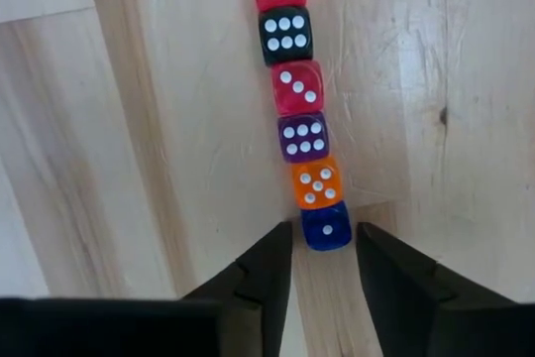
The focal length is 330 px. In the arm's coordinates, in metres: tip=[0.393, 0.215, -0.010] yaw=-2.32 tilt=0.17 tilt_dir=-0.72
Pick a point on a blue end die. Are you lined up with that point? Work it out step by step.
Blue end die: at (325, 227)
Where the gripper would land: (328, 235)
Gap right in the image ≈ -0.002 m
Gap up in the image ≈ 0.006 m
Image right, in the arm's axes = (cos(yaw), sin(yaw)) = (cos(-2.32), sin(-2.32)) = (-0.681, -0.732)
Image up, in the arm's axes = (-sin(yaw), cos(yaw)) = (0.732, -0.681)
Move = gap right × image right + gap up × image up = -0.002 × (-0.681, -0.732) + 0.006 × (0.732, -0.681) = (0.006, -0.003) m
Target = tip + move = (0.393, 0.215) + (0.006, -0.003) = (0.399, 0.212) m
Length of the move = √(0.006² + (-0.003)²) = 0.007 m
Lined up (within 0.02 m)? 0.007 < 0.02, so yes
